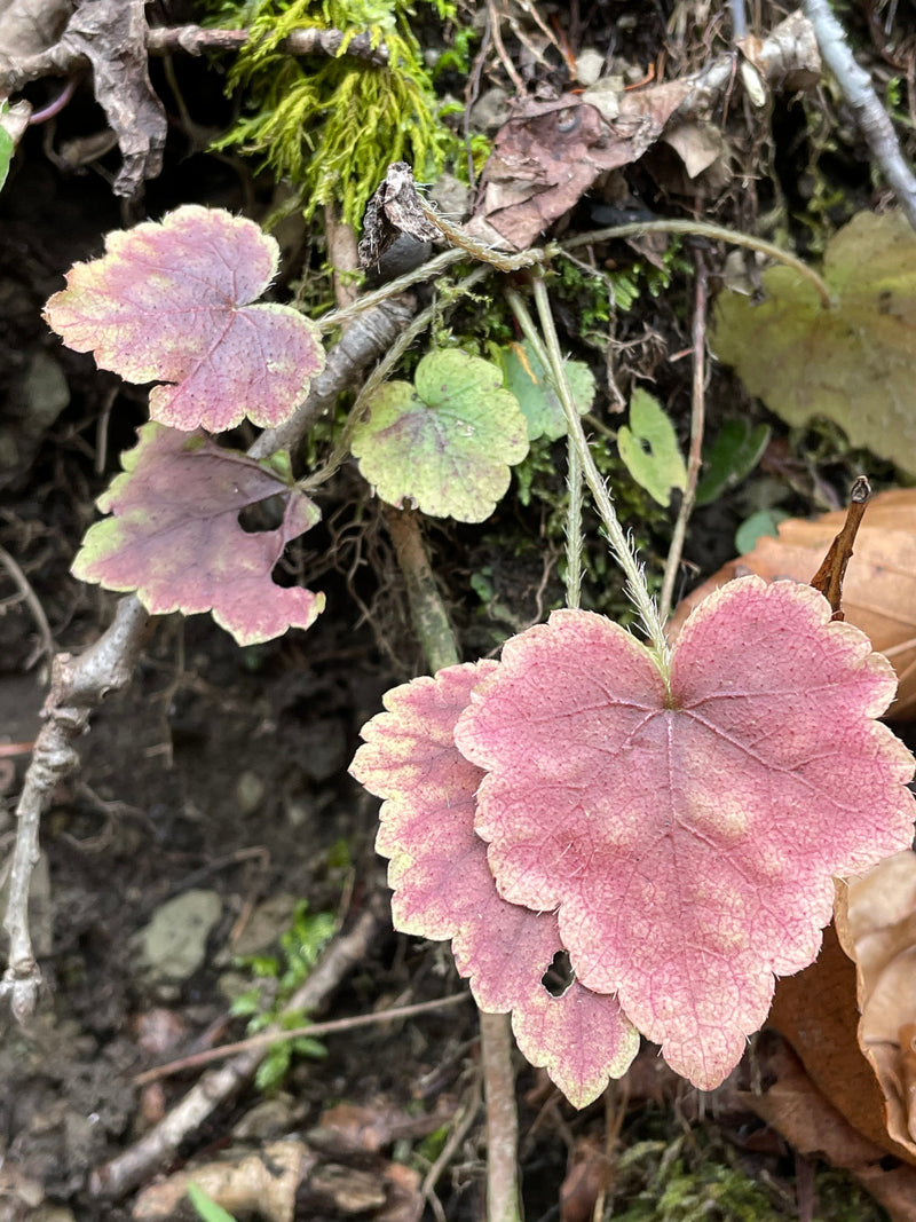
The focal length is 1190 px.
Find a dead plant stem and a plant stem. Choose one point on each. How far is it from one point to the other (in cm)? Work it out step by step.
Dead plant stem: pixel (294, 1034), depth ≈ 23.0 cm
Plant stem: pixel (590, 470), depth ≈ 18.0 cm
Offset across the image ≈ 11.5 cm
Depth offset = 23.0 − 18.0 = 5.0 cm
Total distance = √(offset across the image² + depth offset²) = √(11.5² + 5.0²) = 12.5 cm
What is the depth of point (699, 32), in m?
0.220
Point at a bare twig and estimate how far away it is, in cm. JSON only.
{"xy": [695, 444], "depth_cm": 21.5}
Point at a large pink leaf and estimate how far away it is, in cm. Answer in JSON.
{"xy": [470, 887], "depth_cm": 16.1}
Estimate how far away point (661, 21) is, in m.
0.218
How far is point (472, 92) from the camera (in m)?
0.206
